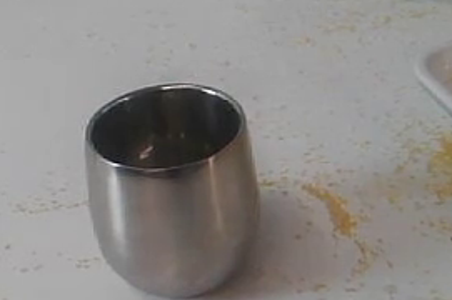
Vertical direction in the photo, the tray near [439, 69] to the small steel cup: down.
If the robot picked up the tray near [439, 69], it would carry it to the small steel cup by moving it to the left in the frame.
